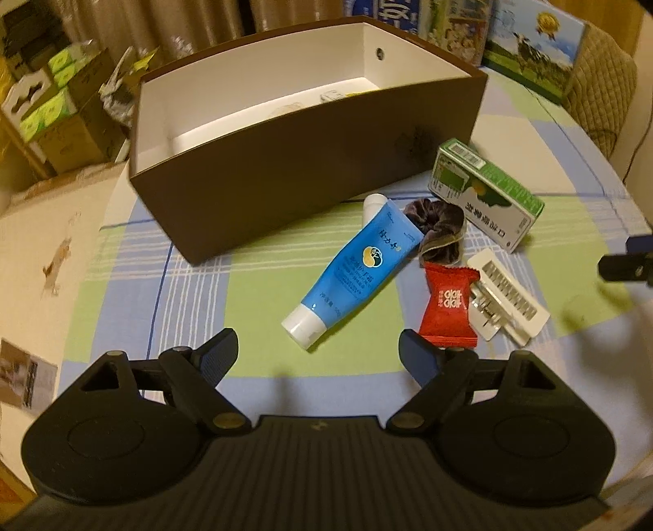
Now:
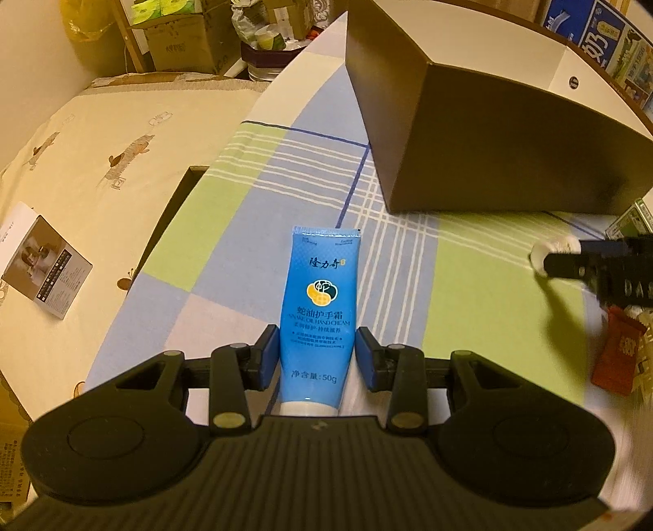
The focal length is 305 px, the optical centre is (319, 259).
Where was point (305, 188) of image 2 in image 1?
[139, 269]
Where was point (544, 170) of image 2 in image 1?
[295, 179]
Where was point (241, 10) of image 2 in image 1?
[110, 97]
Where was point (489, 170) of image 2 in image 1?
[239, 207]
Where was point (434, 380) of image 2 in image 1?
on the gripper
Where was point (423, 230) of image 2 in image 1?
[218, 270]
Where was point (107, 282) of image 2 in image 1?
hidden
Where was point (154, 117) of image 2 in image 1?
[68, 221]
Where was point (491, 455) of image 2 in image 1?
on the gripper
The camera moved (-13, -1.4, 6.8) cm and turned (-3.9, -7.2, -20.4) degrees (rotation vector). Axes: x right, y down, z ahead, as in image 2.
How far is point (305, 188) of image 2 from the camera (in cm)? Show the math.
Match in image 1: (139, 269)
Lens distortion: too large to triangulate
Depth by eye: about 23.0 cm
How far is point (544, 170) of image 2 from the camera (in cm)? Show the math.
Match in image 1: (295, 179)
Lens distortion: too large to triangulate
Depth by eye: about 17.3 cm
